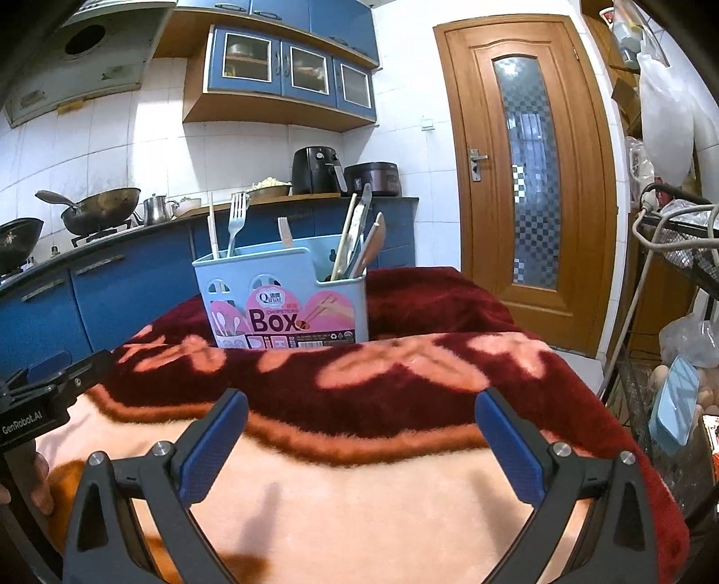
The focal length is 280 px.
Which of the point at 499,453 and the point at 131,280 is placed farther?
the point at 131,280

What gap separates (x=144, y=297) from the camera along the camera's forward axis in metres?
0.568

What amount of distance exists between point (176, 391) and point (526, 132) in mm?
1585

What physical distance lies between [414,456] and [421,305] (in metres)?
0.242

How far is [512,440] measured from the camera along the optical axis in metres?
0.074

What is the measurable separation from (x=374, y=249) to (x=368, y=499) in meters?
0.197

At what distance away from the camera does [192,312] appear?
0.426 metres

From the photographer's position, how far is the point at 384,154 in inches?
59.21

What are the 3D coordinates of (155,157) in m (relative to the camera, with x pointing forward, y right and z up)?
(0.815, -0.895, 0.675)

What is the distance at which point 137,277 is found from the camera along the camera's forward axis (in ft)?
1.780

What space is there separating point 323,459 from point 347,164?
74.23 inches

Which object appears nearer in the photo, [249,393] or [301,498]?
[301,498]

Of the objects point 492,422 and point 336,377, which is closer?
point 492,422

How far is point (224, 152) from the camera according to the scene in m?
1.072

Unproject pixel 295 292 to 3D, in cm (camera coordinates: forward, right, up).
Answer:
(26.3, -6.2, 1.9)

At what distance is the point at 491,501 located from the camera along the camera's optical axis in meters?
0.101

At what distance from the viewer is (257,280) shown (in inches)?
10.23

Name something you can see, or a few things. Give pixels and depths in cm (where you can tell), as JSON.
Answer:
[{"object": "wire rack", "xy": [680, 245]}, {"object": "fork", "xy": [236, 220], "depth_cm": 31.1}]
